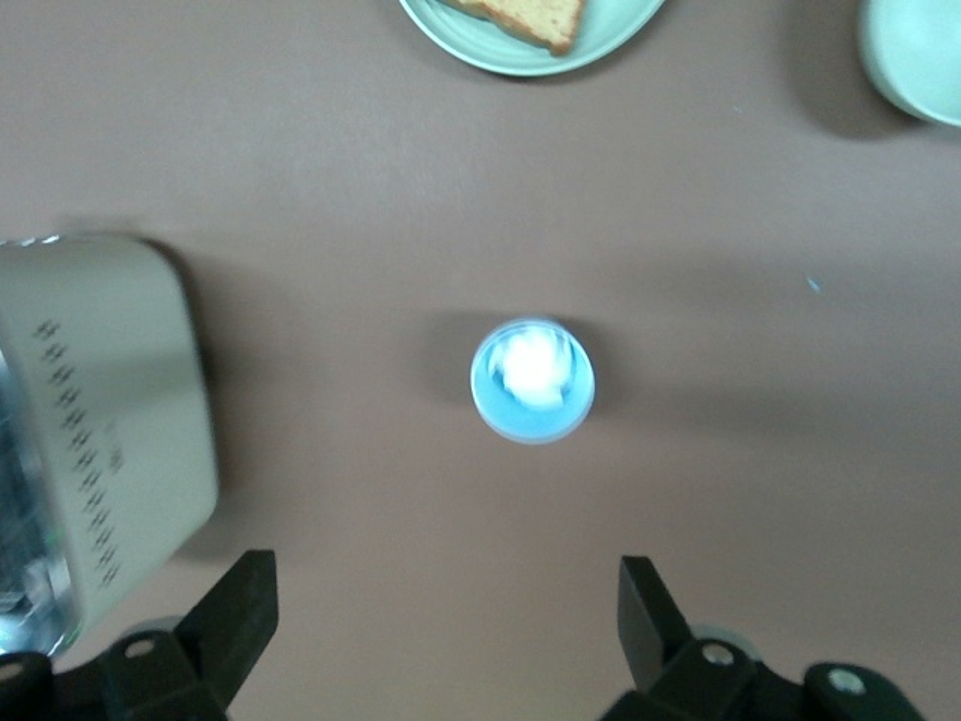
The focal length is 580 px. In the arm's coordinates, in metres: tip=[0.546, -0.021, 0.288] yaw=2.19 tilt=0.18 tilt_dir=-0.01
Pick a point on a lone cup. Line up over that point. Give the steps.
Lone cup: at (532, 377)
Going straight down, the gripper lands at: (509, 368)
Gap right in the image ≈ 0.016 m
Gap up in the image ≈ -0.007 m
Image right, in the arm's axes = (cos(yaw), sin(yaw)) = (cos(2.19), sin(2.19)) = (-0.580, 0.814)
Image up, in the arm's axes = (-sin(yaw), cos(yaw)) = (-0.814, -0.580)
Move = gap right * image right + gap up * image up = 0.016 * (-0.580, 0.814) + (-0.007) * (-0.814, -0.580) = (-0.004, 0.017) m
Goal = tip + move = (0.546, -0.021) + (-0.004, 0.017) = (0.542, -0.004) m
Length of the move = sqrt((-0.004)^2 + 0.017^2) = 0.017 m
Already lined up (within 0.02 m)? 0.017 < 0.02, so yes
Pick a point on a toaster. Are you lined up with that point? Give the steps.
Toaster: at (98, 430)
Going straight down, the gripper lands at: (509, 368)
Gap right in the image ≈ -0.245 m
Gap up in the image ≈ -0.016 m
Image right, in the arm's axes = (cos(yaw), sin(yaw)) = (cos(2.19), sin(2.19)) = (-0.580, 0.814)
Image up, in the arm's axes = (-sin(yaw), cos(yaw)) = (-0.814, -0.580)
Move = gap right * image right + gap up * image up = -0.245 * (-0.580, 0.814) + (-0.016) * (-0.814, -0.580) = (0.155, -0.190) m
Goal = tip + move = (0.546, -0.021) + (0.155, -0.190) = (0.701, -0.211) m
Length of the move = sqrt(0.155^2 + (-0.190)^2) = 0.245 m
Lined up (within 0.02 m)? 0.245 >= 0.02, so no
